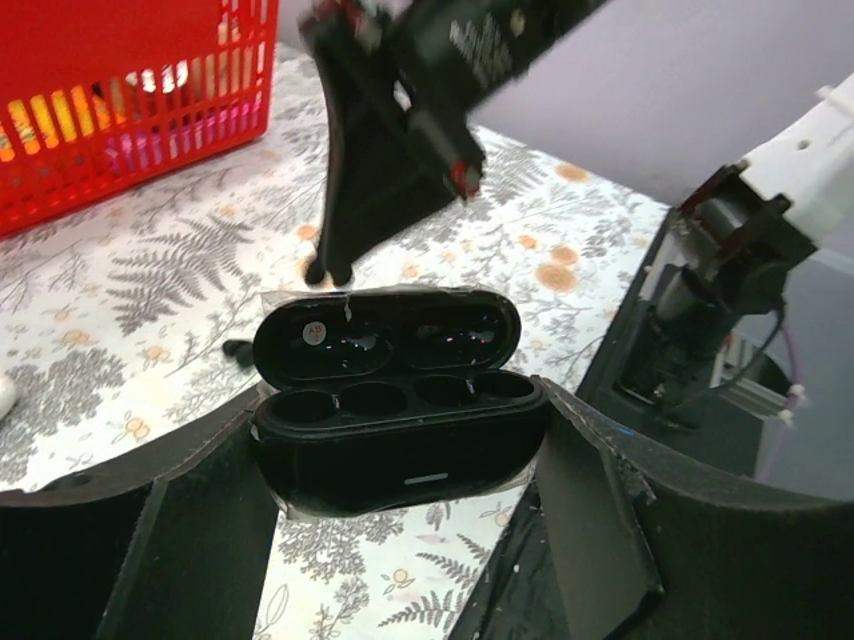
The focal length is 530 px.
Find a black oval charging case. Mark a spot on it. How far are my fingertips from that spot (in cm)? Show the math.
Where the fingertips would meet: pixel (411, 388), depth: about 14.9 cm
Black oval charging case: pixel (395, 410), depth: about 11.4 cm
Ahead = object depth - fingertip depth = 11.4 - 14.9 = -3.5 cm
Right of the fingertips: about -0.3 cm
Down from the fingertips: about 0.1 cm
Total distance = sqrt(ahead^2 + right^2 + down^2) = sqrt((-3.5)^2 + (-0.3)^2 + 0.1^2) = 3.5 cm
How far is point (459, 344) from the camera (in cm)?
13.1
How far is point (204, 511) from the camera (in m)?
0.09
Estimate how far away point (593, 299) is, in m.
0.49
